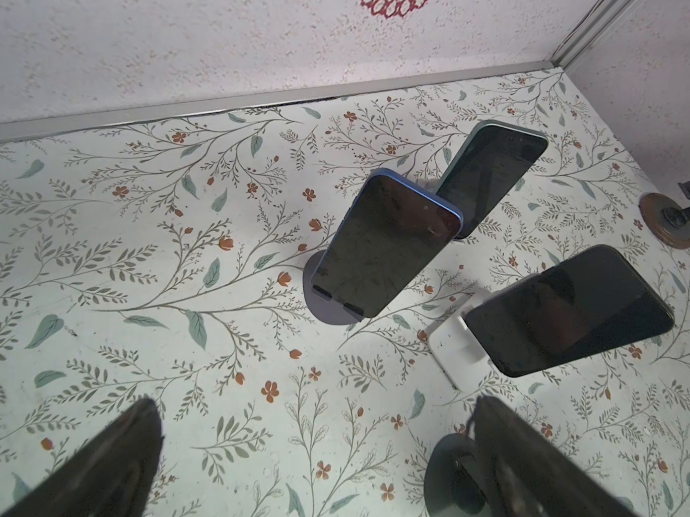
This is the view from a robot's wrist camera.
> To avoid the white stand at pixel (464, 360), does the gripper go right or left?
left
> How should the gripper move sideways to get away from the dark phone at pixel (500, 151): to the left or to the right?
left
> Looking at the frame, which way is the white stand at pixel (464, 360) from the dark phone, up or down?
down
